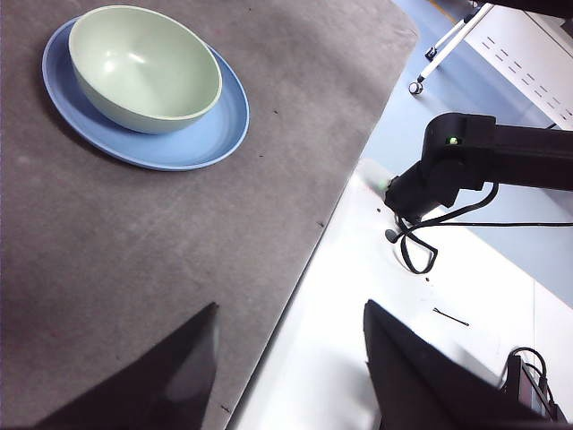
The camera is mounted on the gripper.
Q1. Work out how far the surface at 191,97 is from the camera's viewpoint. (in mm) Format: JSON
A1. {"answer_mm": 446}

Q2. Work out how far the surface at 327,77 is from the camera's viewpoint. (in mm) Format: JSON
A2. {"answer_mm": 620}

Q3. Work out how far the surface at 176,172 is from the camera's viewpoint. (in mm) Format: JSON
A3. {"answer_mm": 413}

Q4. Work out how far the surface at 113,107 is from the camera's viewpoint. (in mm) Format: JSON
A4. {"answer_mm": 357}

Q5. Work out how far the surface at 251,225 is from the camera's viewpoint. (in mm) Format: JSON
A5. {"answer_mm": 425}

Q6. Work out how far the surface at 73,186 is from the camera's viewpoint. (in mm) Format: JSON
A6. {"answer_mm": 353}

